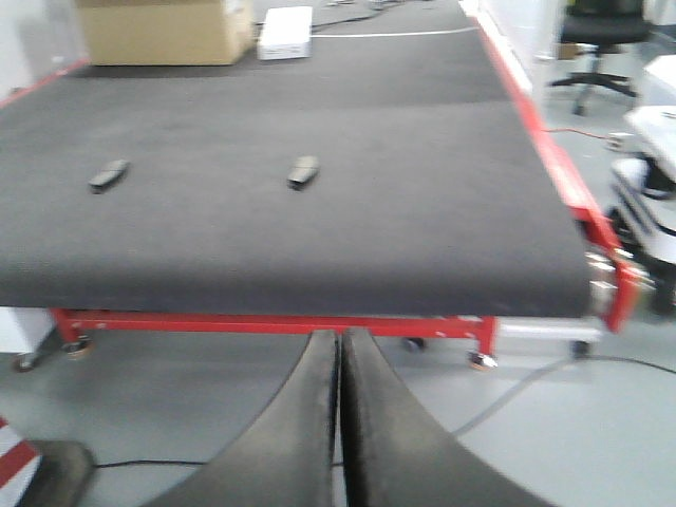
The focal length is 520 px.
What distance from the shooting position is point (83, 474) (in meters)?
1.300

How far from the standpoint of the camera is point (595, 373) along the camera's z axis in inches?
61.65

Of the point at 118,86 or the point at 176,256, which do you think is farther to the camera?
the point at 118,86

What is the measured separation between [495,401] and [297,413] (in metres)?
1.548

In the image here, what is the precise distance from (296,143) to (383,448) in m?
0.964

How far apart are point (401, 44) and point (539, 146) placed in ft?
3.243

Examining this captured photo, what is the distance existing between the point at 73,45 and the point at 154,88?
534mm

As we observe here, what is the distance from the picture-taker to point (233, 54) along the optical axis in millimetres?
1528

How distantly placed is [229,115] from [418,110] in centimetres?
48.7

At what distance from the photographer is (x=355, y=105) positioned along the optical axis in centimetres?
117.9

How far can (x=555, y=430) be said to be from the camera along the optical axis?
55.21 inches

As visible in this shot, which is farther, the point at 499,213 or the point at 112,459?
the point at 112,459

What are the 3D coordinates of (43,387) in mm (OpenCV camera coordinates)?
(-879, 449, 1581)

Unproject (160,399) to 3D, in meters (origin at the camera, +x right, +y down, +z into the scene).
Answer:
(-0.511, 0.469, 1.517)

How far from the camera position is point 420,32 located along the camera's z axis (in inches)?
67.97

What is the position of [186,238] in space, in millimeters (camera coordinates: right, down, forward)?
(-215, 1, 746)

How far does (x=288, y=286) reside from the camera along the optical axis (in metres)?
0.676

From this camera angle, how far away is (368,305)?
679 millimetres

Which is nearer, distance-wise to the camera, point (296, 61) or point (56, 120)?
point (56, 120)

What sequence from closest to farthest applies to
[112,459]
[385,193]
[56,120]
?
[385,193], [56,120], [112,459]

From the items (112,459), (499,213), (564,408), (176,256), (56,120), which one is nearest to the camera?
(499,213)

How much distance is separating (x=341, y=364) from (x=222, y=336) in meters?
1.697

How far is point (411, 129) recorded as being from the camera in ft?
2.554
